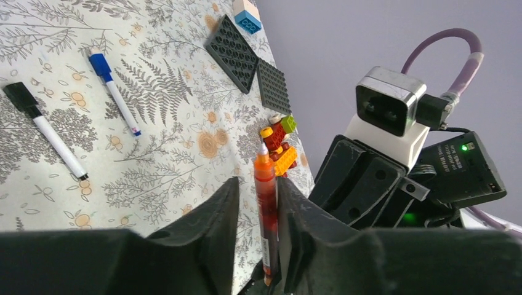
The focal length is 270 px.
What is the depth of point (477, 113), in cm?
59.6
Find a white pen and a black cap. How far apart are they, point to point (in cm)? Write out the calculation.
White pen: pixel (96, 58), depth ≈ 30.3 cm
Black cap: pixel (18, 94), depth ≈ 23.4 cm
Offset across the image ≈ 6.2 cm
Depth offset = 30.3 - 23.4 = 6.9 cm
Straight-line distance = √(offset across the image² + depth offset²) = √(6.2² + 6.9²) = 9.3 cm
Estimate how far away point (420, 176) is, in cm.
24.0
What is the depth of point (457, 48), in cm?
58.9
